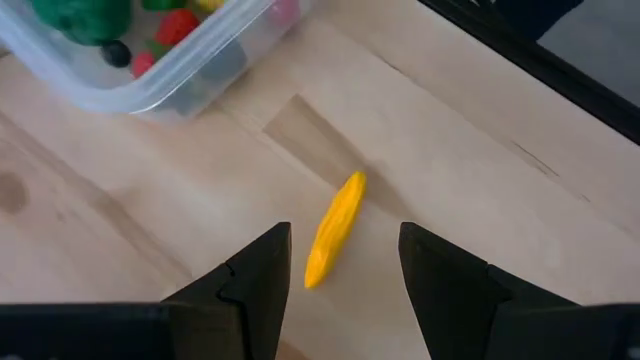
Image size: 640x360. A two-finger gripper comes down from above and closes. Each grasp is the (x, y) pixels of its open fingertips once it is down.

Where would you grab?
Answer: [[302, 215], [367, 245]]

